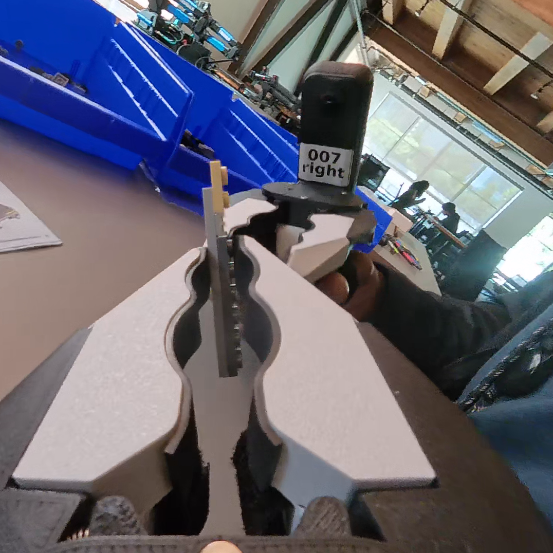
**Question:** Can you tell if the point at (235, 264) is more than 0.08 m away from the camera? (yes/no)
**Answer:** yes

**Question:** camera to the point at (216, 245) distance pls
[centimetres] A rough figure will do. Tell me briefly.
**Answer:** Seen from the camera, the point at (216, 245) lies at a depth of 13 cm.

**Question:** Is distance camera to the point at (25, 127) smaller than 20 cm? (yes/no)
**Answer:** no

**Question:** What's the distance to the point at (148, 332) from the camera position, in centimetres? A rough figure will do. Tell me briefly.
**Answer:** The point at (148, 332) is at a depth of 9 cm.

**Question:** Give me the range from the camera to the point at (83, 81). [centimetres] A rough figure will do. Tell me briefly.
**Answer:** Relative to the camera, the point at (83, 81) sits at a depth of 58 cm.

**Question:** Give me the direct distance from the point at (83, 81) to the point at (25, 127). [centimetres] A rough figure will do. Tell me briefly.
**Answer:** As the crow flies, the point at (83, 81) to the point at (25, 127) is 28 cm.

